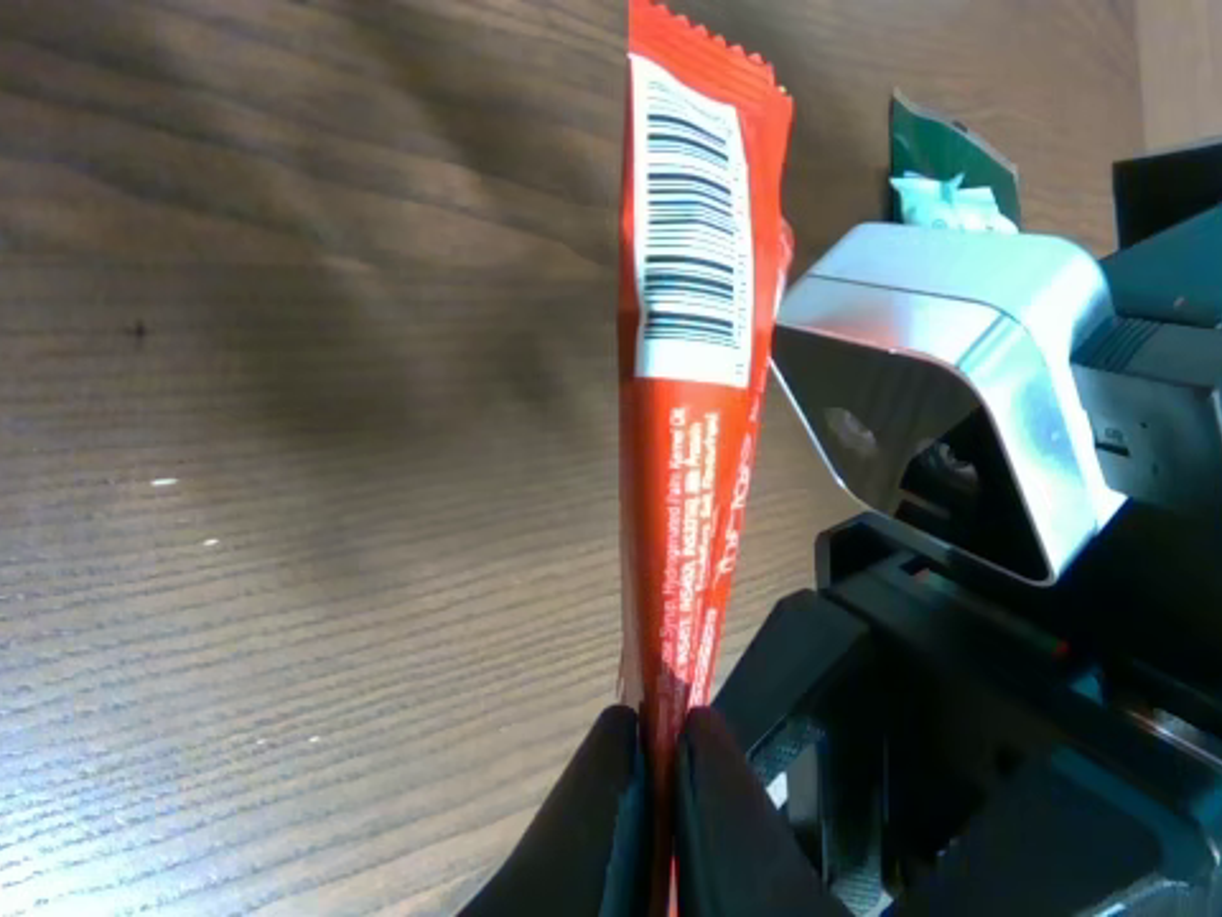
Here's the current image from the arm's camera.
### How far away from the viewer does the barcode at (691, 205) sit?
approximately 82 millimeters

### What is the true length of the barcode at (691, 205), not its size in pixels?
approximately 29 millimeters

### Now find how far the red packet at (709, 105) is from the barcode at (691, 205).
approximately 11 millimeters

